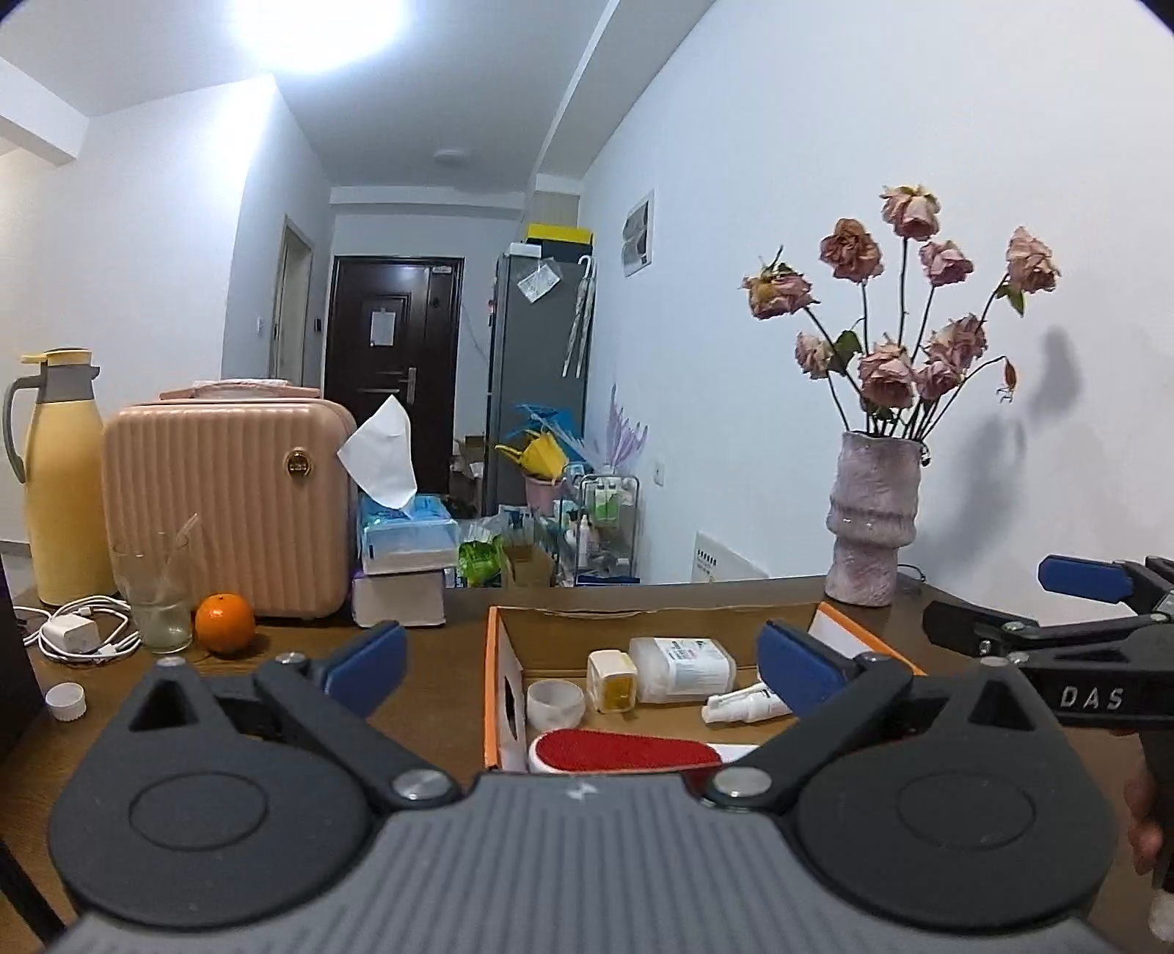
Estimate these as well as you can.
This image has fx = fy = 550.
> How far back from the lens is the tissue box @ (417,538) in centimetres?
53.9 centimeters
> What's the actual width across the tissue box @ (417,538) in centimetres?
7.0 centimeters
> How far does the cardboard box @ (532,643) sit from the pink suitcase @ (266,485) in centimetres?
30.6 centimeters
